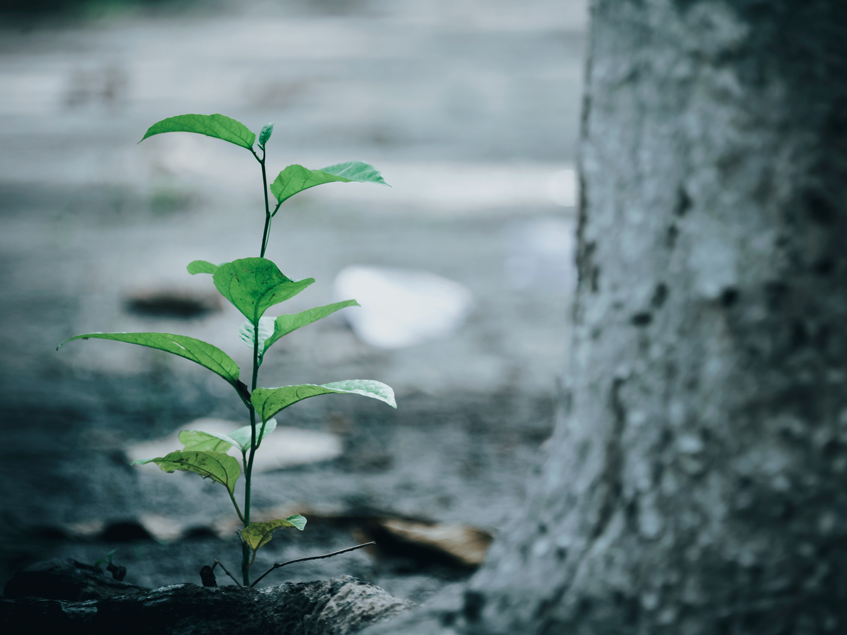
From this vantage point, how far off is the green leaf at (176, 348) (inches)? 18.4 in.
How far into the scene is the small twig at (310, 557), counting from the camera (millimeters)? 522 mm.
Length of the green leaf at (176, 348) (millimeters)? 84 mm.
